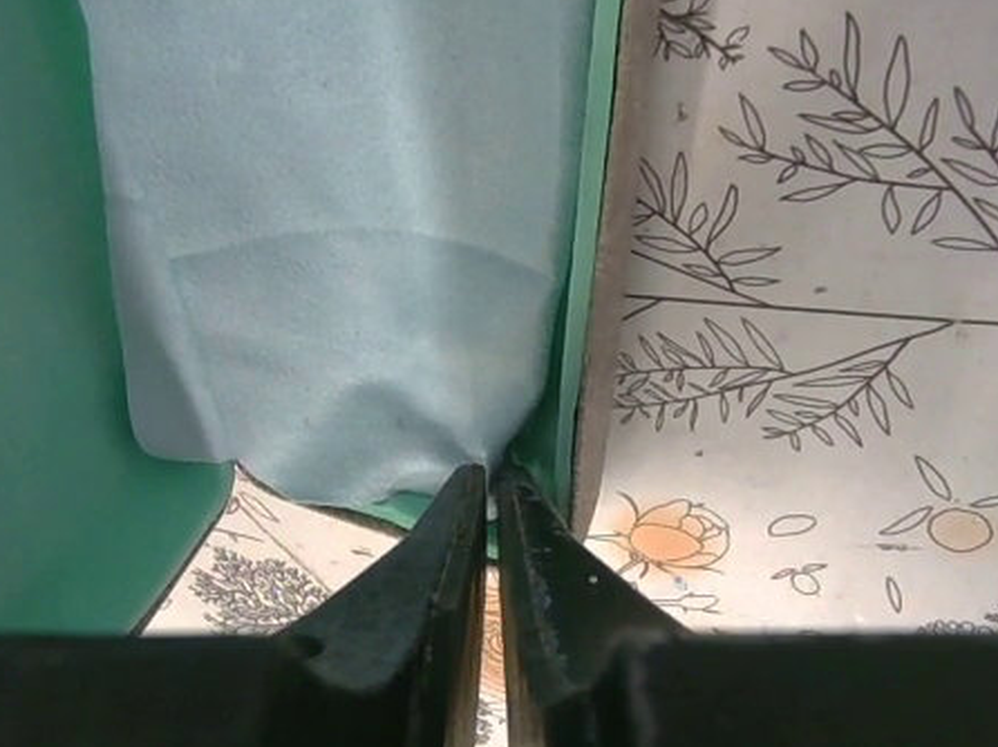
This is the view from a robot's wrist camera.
To line the gripper up with the light blue cloth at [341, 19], it needs to move 0.7 inches to the left.
